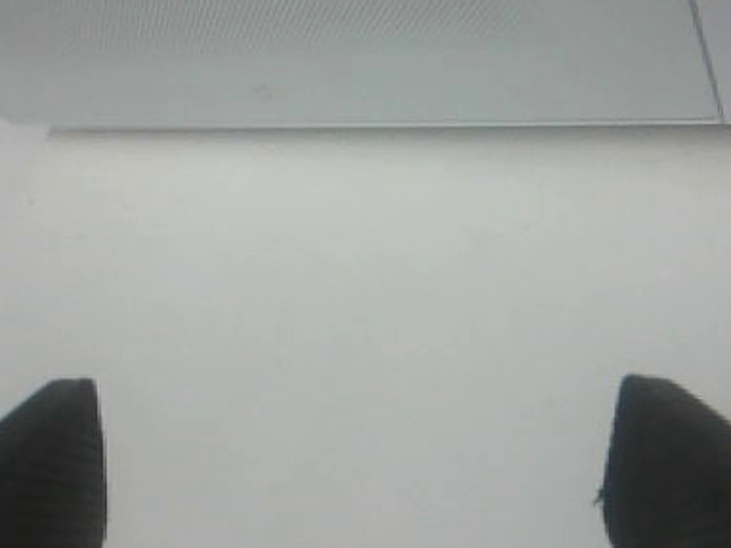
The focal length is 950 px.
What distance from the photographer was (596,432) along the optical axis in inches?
11.83

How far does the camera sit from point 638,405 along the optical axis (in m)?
0.112

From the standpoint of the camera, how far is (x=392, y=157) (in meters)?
0.390

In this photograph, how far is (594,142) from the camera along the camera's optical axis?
0.352 metres

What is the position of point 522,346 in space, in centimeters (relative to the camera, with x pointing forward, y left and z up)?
(32.5, -5.3, -2.4)

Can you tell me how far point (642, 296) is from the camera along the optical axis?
1.035 feet

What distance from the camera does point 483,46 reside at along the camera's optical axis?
1.034ft

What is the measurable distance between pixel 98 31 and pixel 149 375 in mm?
141

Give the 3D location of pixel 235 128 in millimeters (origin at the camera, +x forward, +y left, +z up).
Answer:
(438, 60, 67)

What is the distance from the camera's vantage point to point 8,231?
1.551 feet

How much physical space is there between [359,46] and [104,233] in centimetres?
17.1

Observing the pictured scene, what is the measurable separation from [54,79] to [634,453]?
0.381m

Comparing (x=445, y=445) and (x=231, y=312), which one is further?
(x=231, y=312)

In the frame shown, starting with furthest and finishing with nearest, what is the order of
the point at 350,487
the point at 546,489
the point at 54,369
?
the point at 54,369, the point at 350,487, the point at 546,489

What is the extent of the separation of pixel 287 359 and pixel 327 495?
0.186 ft

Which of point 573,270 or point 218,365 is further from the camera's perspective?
point 218,365

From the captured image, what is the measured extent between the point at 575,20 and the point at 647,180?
0.073 metres

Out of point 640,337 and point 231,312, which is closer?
point 640,337

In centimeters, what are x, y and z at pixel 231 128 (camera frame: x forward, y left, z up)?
(44.0, 6.2, 6.8)

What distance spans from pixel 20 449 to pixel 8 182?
1.412ft

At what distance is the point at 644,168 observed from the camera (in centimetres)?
33.8

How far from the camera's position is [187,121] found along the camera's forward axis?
1.403ft

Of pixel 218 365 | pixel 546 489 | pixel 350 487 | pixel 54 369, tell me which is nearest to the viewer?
pixel 546 489
